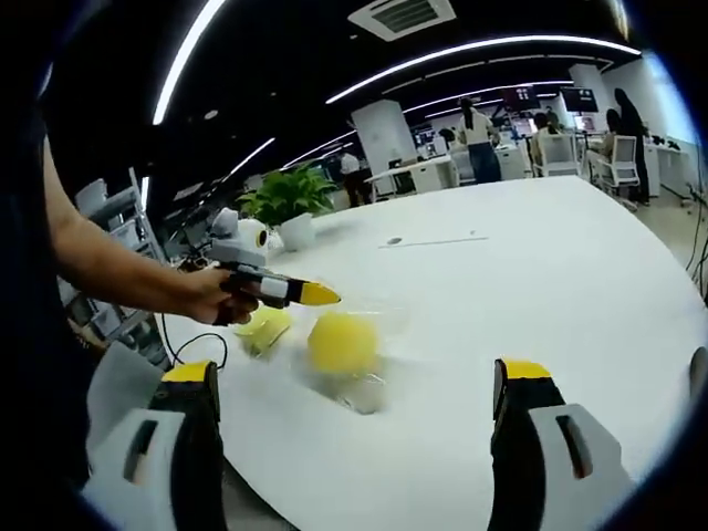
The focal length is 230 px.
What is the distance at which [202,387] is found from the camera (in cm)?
7.0

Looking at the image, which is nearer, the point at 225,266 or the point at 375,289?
the point at 225,266

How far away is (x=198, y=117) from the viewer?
2.396m

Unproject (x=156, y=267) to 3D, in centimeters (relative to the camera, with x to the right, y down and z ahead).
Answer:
(-28.7, 0.7, 24.4)

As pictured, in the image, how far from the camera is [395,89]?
4.143m

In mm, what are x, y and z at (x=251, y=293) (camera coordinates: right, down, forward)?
(-132, 40, 272)

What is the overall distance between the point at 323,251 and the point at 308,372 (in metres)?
0.520

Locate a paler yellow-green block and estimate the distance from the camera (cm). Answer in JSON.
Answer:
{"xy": [263, 328], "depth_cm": 37.8}

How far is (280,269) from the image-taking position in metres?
0.772

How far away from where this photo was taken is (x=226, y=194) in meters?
5.036

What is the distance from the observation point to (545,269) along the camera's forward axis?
0.938ft

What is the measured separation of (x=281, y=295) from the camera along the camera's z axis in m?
0.269

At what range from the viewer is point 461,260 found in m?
0.415

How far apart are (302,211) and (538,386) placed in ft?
2.879

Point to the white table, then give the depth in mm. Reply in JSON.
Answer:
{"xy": [553, 277], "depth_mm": 262}

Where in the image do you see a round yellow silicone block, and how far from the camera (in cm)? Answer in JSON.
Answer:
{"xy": [342, 342], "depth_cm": 24.8}

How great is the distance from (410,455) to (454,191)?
3.300ft

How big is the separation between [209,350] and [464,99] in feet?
9.943

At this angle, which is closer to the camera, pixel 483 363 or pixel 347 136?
pixel 483 363

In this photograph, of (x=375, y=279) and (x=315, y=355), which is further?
(x=375, y=279)
